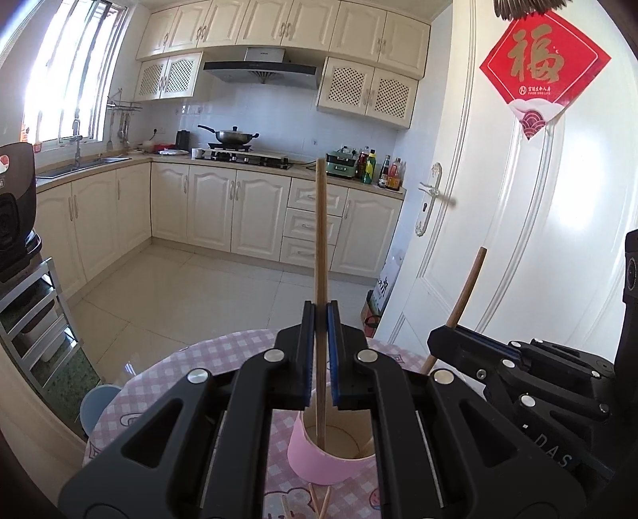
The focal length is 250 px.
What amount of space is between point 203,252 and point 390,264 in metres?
1.448

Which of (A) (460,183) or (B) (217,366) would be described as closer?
(B) (217,366)

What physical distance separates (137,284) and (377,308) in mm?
1538

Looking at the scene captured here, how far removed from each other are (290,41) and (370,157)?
3.638ft

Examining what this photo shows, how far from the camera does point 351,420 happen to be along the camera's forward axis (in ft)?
0.642

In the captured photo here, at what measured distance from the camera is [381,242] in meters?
1.801

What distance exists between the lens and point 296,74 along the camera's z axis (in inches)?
57.19

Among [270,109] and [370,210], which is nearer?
[370,210]

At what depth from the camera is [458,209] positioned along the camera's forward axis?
60.3cm

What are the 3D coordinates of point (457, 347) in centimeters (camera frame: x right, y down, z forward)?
(7.0, 5.2, 10.4)

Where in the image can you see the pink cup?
(319,464)

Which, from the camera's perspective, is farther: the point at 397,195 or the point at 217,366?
the point at 397,195

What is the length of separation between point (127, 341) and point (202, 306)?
1.758 ft

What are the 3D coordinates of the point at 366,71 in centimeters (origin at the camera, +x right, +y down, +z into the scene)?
(34.9, -134.7, 153.0)

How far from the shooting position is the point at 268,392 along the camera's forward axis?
6.5cm

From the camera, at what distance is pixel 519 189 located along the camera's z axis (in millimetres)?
382

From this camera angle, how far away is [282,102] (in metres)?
1.864

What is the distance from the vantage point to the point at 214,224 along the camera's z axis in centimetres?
177.1
